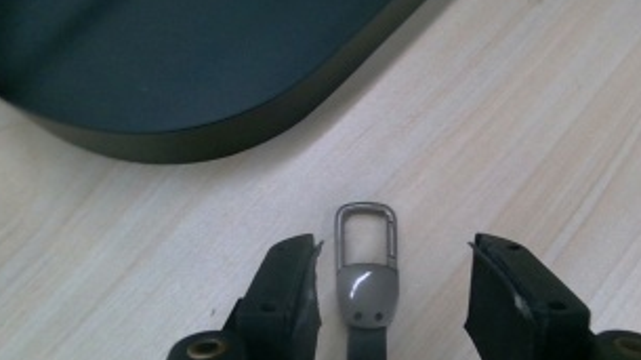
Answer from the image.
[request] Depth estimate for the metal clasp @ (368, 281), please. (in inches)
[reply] approximately 6in
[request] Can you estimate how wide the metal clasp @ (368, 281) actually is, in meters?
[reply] approximately 0.02m
